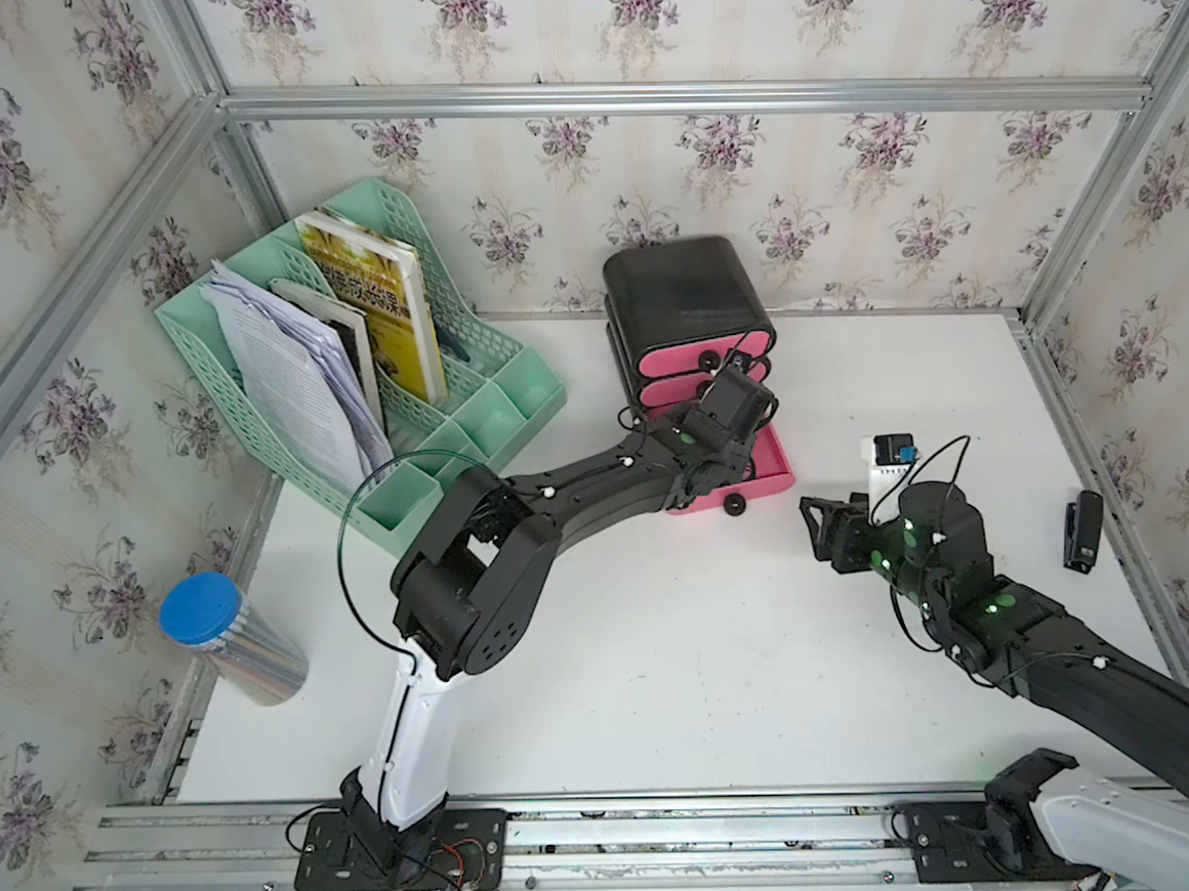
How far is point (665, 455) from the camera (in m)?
0.685
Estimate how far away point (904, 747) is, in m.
0.822
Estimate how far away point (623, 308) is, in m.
1.022
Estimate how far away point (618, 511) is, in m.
0.621
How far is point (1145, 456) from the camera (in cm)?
102.8
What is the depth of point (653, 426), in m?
0.719
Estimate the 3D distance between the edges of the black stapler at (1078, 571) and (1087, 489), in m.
0.106
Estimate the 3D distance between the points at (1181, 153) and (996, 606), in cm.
69.0
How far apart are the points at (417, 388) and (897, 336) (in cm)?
75.4
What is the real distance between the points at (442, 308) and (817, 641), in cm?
71.9
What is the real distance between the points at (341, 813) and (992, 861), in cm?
61.9
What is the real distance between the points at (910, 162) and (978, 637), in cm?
71.0
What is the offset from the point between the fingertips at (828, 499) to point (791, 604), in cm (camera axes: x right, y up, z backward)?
-3.0, -13.9, -6.5
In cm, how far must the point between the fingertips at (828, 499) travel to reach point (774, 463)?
17.7
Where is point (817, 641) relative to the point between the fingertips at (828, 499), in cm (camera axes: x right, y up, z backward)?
-0.6, -17.4, -3.4
